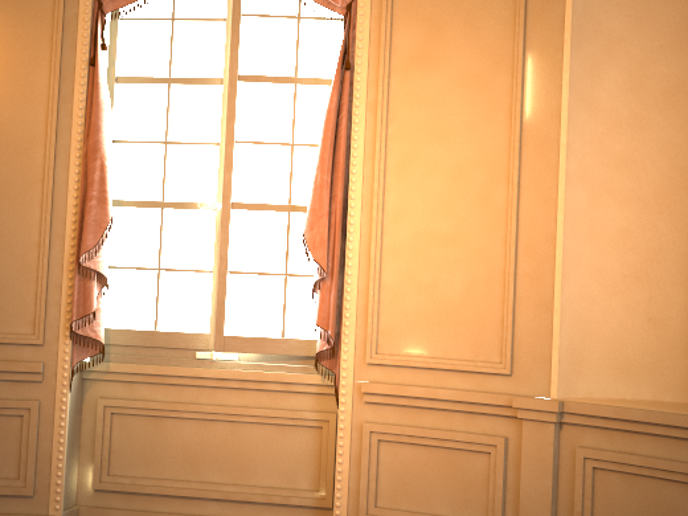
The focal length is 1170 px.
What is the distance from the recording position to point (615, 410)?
4610 mm

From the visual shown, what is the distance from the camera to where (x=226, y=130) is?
565cm

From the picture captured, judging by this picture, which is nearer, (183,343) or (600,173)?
(600,173)

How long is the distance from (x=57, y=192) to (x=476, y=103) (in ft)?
6.72

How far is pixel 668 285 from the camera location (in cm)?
497

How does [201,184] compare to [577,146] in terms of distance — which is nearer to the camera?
[577,146]

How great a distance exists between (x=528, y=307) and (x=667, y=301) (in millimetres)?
596

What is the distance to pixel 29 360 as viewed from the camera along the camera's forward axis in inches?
220

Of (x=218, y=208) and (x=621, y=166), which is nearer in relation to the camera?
(x=621, y=166)

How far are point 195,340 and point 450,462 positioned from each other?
143cm

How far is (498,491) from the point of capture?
495 cm

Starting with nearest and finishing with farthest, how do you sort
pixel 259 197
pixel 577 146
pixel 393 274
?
pixel 577 146 → pixel 393 274 → pixel 259 197

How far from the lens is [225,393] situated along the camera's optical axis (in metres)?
5.73

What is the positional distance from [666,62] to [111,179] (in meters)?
2.61

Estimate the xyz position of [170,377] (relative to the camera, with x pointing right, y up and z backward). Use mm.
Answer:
(-851, -585, -5763)

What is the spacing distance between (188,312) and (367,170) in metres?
1.18

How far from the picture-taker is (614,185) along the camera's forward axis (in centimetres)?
500

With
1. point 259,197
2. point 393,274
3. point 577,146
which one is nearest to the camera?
point 577,146

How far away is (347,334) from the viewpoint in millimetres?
5352

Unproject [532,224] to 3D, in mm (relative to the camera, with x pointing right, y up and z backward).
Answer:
(798, 143, -4954)

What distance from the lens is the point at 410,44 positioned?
5301 mm

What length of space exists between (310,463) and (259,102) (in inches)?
69.1

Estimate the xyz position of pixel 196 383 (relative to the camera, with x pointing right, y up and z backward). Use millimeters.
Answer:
(-718, -608, -5739)
